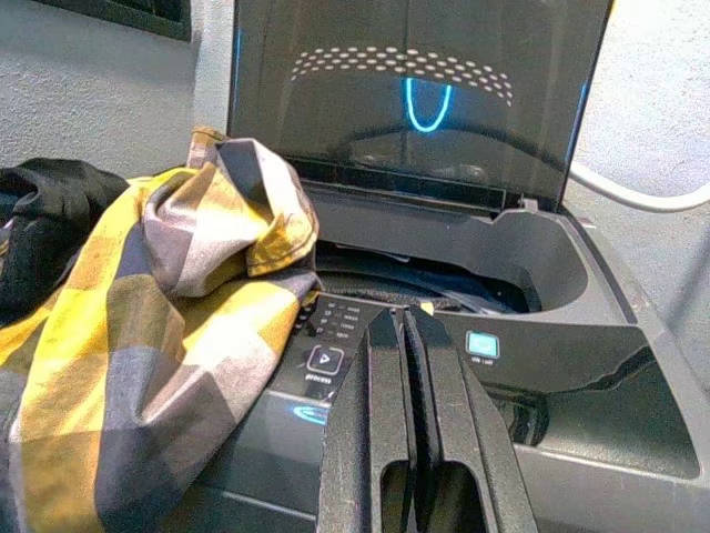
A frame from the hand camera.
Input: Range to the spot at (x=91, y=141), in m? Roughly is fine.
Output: About 0.60 m
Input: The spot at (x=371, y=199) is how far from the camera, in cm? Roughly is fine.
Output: About 52 cm
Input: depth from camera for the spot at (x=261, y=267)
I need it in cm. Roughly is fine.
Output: About 22 cm
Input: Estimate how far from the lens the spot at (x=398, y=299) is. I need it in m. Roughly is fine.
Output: About 0.48 m
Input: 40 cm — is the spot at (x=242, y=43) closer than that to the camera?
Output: No
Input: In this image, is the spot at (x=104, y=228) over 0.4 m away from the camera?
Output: No
